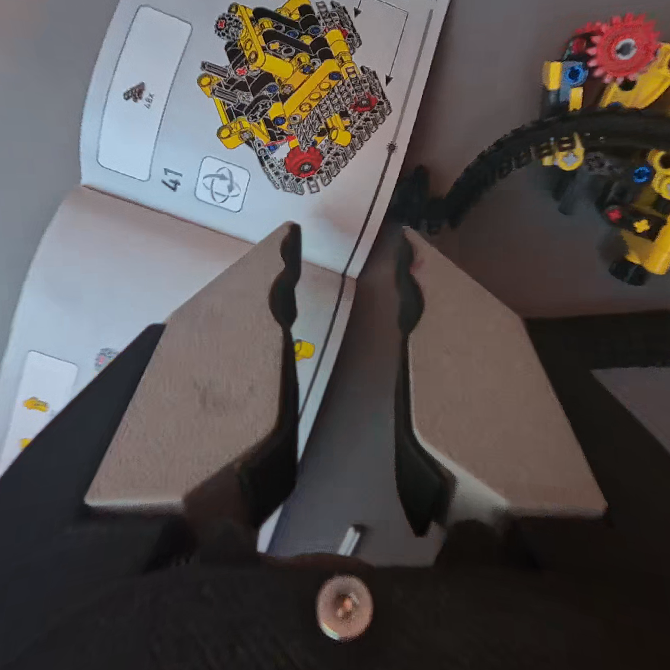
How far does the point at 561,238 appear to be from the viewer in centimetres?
18.2

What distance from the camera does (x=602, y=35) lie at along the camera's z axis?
4.62 inches

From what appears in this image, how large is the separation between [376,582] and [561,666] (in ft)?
0.062

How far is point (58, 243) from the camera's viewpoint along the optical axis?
150 mm

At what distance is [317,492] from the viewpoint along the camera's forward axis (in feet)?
0.625

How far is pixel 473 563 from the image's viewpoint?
2.37 inches

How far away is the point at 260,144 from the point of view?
15.0 cm

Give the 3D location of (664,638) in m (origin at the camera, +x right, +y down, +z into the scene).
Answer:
(0.035, 0.031, 0.054)

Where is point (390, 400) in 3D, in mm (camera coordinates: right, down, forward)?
(22, 23, 187)

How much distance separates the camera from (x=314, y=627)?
0.053 meters

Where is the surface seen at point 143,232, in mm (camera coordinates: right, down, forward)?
(-63, -36, 158)

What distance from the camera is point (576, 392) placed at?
0.263ft

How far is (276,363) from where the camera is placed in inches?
3.42
